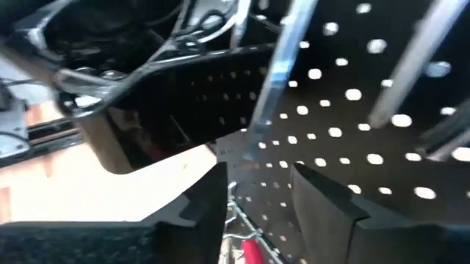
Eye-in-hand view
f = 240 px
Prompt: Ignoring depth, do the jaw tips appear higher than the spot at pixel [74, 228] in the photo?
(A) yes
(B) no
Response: A

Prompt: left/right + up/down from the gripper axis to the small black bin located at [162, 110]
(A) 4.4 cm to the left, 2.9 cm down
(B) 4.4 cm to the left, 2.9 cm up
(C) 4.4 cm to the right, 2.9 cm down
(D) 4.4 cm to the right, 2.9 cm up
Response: B

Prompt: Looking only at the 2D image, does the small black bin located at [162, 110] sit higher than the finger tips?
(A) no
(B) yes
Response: B

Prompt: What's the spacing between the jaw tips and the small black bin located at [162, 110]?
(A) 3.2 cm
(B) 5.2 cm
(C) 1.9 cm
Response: B

